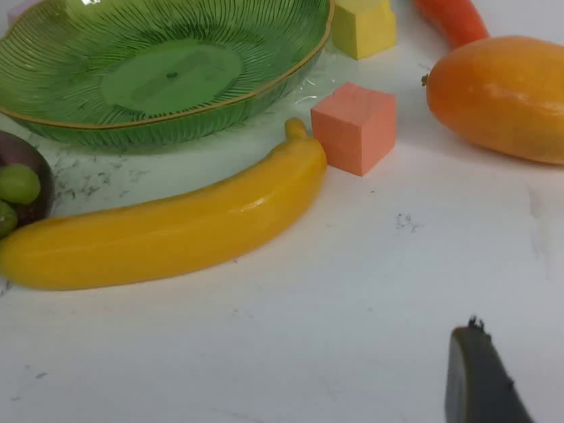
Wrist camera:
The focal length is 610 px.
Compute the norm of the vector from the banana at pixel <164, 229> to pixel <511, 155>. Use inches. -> 7.5 inches
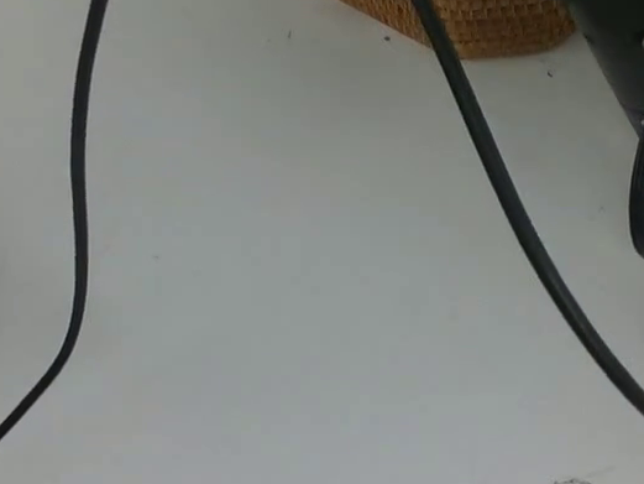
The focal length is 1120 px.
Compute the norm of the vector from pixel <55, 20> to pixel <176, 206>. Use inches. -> 7.5 inches
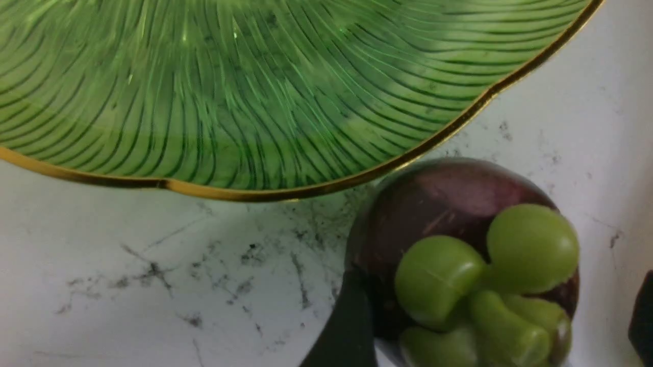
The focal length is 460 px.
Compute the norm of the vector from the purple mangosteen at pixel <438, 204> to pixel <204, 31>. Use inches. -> 3.9 inches
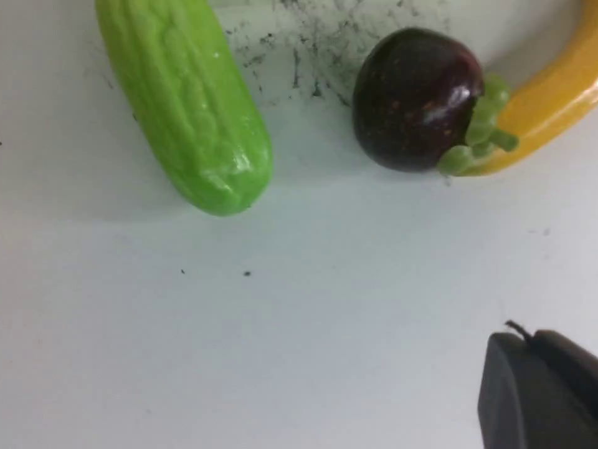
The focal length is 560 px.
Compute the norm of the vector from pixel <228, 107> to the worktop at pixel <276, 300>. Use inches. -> 3.8 inches
